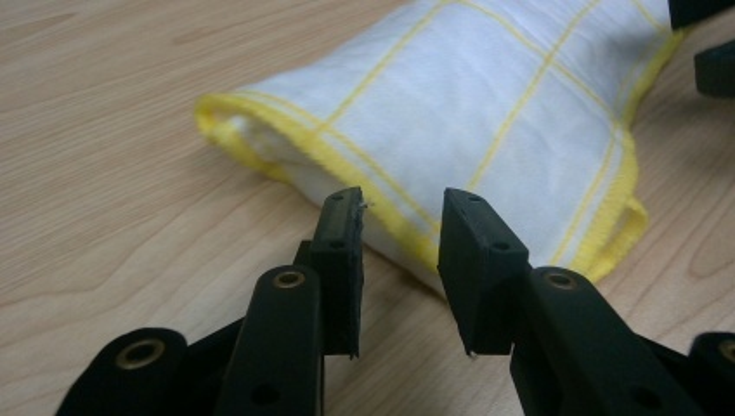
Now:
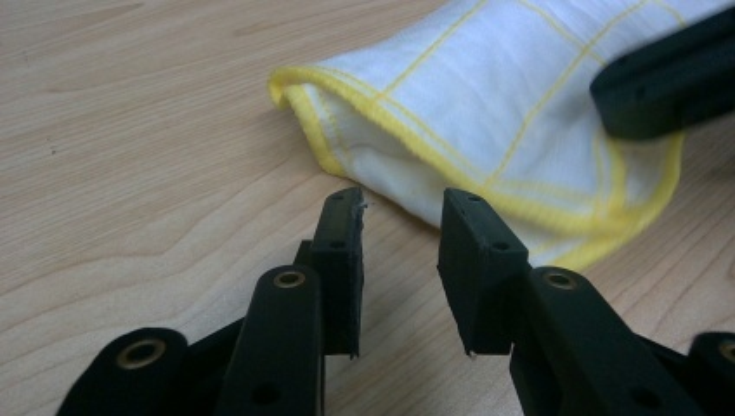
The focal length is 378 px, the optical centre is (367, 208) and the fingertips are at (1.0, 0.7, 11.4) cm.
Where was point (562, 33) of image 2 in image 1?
[523, 41]
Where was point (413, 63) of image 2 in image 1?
[360, 84]
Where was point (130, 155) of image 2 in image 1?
[61, 181]
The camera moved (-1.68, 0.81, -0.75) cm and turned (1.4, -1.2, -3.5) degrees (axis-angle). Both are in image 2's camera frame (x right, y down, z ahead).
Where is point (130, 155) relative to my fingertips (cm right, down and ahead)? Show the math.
In image 1: (61, 181)
Lens distortion: small
Without the rotation = (61, 181) rotated by (-1.4, 1.2, 3.5) degrees = (76, 173)
Disparity in x = 76 - 130 = -54 px
Pixels from centre = 76 - 367 = -291 px
Depth = (focal length × move right - pixels from centre × move ahead) / disparity = (378 × (-1.68) - (-291) × (-0.75)) / (-54) = (-635.04 - 218.25) / (-54) = -853.29 / (-54) = 15.8 cm
Right of the camera = (x - centre x) × depth / focal length = (130 - 367) × 15.8 / 378 = -9.9 cm
Down from the camera = (y - centre y) × depth / focal length = (155 - 208) × 15.8 / 378 = -2.2 cm
From the fingertips = (right, down, depth) - fingertips = (-9.9, -2.2, 15.8) - (1.0, 0.7, 11.4) = (-10.9, -2.9, 4.4) cm
Would the fingertips close on that exact spot? no
